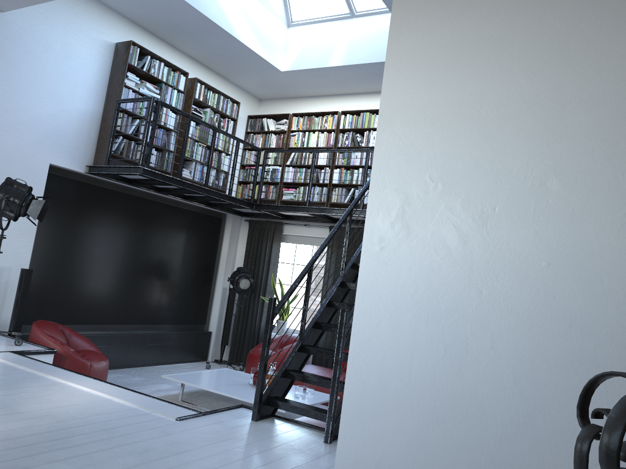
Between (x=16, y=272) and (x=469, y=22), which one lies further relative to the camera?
(x=16, y=272)

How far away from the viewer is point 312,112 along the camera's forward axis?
896 centimetres

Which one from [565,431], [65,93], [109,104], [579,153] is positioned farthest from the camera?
[109,104]

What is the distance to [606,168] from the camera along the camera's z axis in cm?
246

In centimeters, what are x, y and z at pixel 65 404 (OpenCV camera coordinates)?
(-157, 121, 342)

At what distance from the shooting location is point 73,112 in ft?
21.0

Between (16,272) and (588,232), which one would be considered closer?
(588,232)

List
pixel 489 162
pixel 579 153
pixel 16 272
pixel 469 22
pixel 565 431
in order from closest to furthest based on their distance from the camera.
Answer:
pixel 565 431, pixel 579 153, pixel 489 162, pixel 469 22, pixel 16 272

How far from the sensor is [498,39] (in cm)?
281

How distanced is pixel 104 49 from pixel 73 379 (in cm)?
431

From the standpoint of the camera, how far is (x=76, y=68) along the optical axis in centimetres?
641

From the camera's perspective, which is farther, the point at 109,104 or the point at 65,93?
the point at 109,104

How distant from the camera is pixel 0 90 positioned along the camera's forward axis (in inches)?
223

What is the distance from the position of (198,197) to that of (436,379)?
580 cm

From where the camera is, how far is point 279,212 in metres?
8.52

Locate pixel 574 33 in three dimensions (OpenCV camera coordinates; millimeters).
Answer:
(1269, -873, 2631)

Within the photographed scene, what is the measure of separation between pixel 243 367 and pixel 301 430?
495cm

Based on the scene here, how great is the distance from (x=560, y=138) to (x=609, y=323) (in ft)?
2.86

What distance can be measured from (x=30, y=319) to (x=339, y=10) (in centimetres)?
565

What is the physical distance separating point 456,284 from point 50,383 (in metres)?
3.01

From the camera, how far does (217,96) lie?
8196 millimetres

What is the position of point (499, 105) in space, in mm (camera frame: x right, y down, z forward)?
(948, -546, 2749)

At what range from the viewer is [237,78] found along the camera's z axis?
8641 mm
